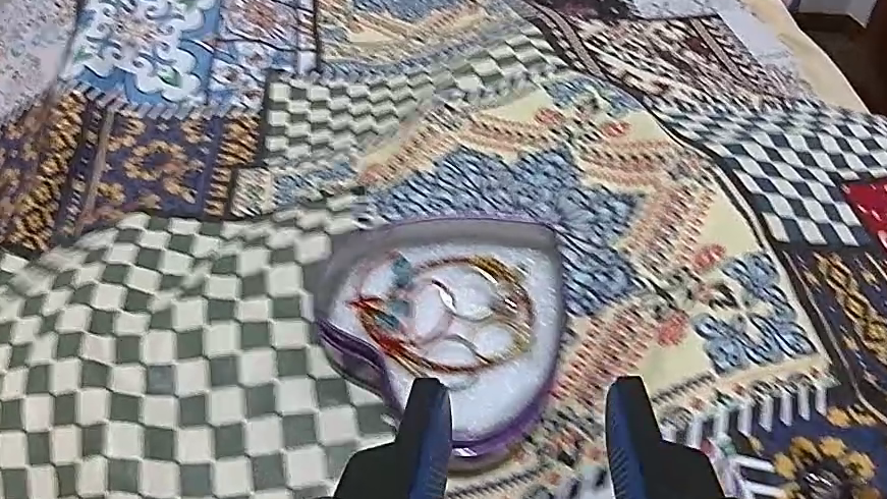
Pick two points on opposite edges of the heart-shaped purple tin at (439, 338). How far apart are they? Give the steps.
Real size ≈ 8.5 cm
Edge pixels: (326, 335), (560, 343)
Size in the image = √((560 − 326)² + (343 − 335)²) = 234 px
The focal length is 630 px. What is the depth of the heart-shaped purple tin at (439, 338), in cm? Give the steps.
Distance from the camera = focal length × real size ÷ size in the image = 630 × 8.5 ÷ 234 = 22.9 cm
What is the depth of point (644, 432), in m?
0.10
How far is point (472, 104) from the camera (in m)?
0.37
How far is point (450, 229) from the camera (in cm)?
25.5
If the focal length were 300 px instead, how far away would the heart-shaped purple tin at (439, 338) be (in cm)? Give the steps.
Distance from the camera = focal length × real size ÷ size in the image = 300 × 8.5 ÷ 234 = 10.9 cm
